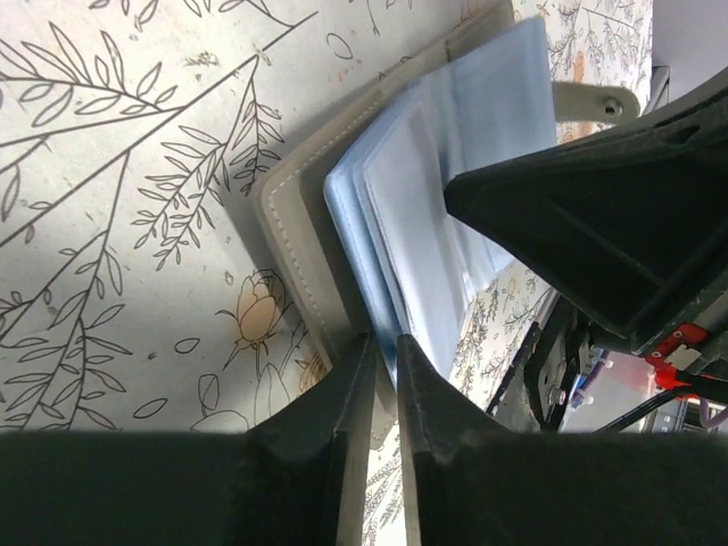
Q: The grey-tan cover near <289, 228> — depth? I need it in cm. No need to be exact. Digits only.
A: 13
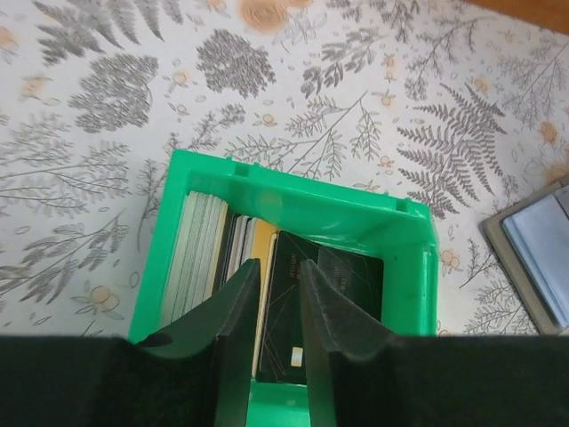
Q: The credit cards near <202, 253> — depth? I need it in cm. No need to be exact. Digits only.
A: 20
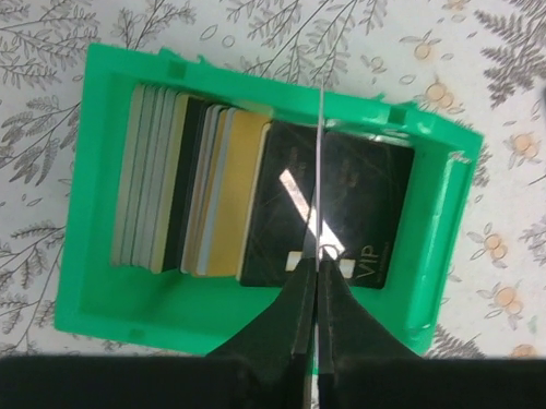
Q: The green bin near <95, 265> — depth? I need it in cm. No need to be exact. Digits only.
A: 21
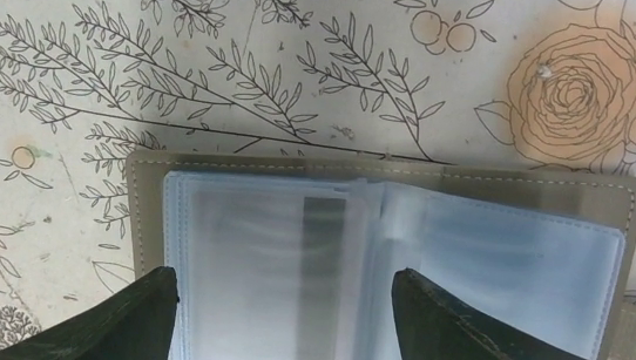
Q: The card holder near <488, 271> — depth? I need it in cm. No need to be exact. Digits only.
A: 16
